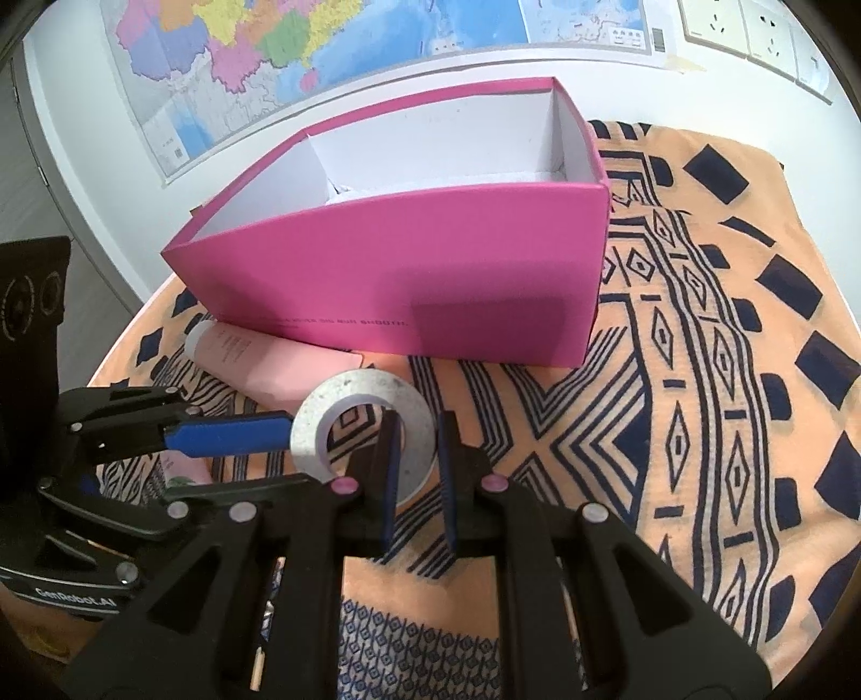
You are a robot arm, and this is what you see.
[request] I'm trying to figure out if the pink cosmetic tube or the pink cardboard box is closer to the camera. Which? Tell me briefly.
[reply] Looks like the pink cardboard box.
